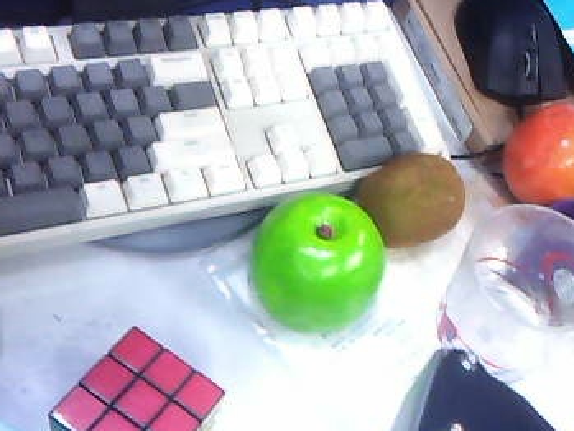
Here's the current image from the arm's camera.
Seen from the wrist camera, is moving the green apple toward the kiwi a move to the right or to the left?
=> right
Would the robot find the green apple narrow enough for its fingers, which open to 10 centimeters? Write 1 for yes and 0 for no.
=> 1
